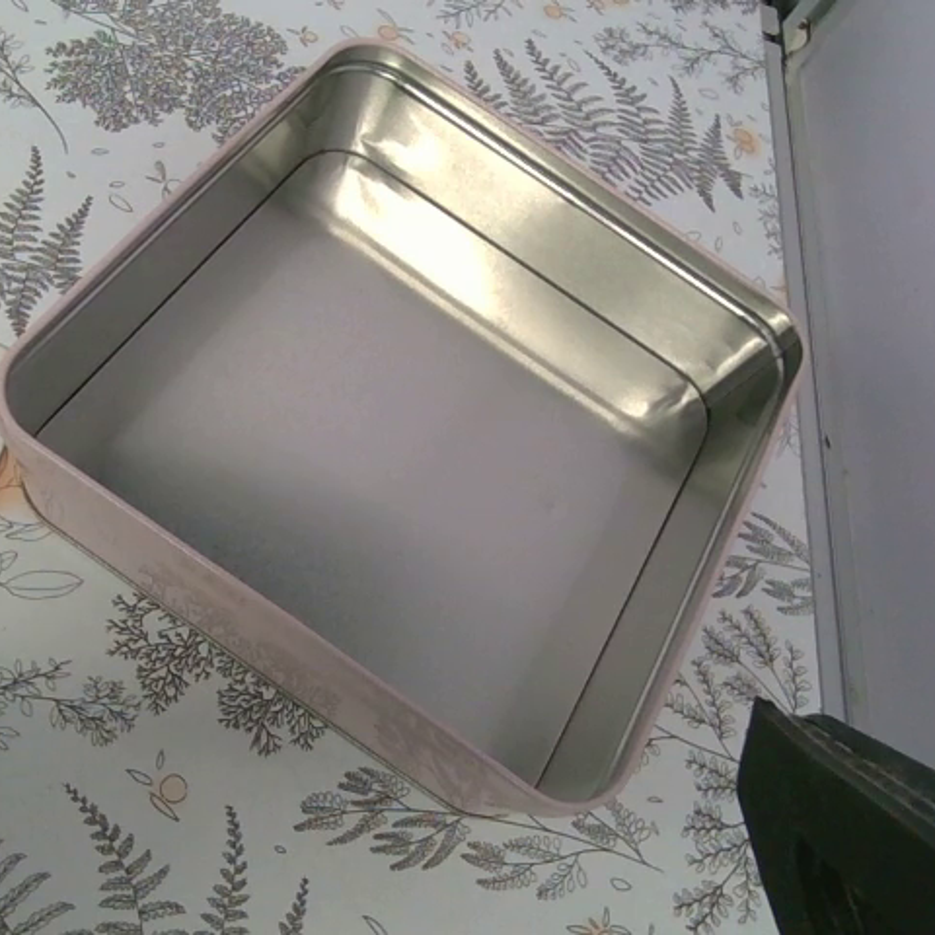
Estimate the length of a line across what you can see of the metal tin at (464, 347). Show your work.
Real span ≈ 19.0 cm
Endpoints: (250, 665), (583, 172)
Span in the image = √((583 - 250)² + (665 - 172)²) = 595 px
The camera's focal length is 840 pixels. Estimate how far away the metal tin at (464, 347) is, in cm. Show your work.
Distance from the camera = focal length × real span / span in the image = 840 × 19.0 / 595 = 26.8 cm
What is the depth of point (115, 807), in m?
0.220
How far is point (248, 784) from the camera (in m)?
0.230
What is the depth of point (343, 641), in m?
0.251
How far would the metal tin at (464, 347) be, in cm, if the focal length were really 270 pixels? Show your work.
Distance from the camera = focal length × real span / span in the image = 270 × 19.0 / 595 = 8.6 cm
